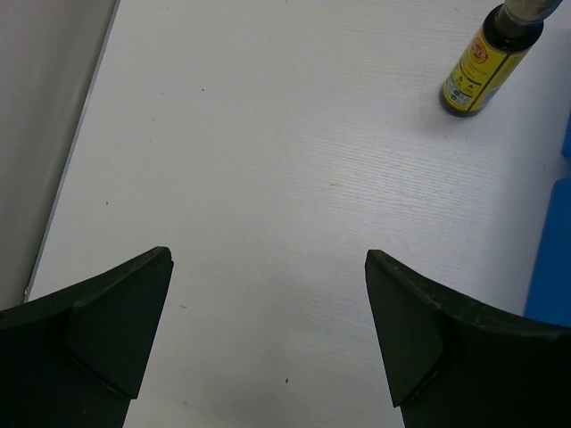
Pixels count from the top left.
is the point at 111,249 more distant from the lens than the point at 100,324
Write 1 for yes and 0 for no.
1

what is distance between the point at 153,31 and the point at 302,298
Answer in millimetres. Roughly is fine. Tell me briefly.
The distance is about 352 mm.

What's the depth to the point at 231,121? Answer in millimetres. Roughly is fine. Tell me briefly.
377 mm or so.

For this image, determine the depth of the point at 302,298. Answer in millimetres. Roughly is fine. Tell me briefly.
The depth is 340 mm.

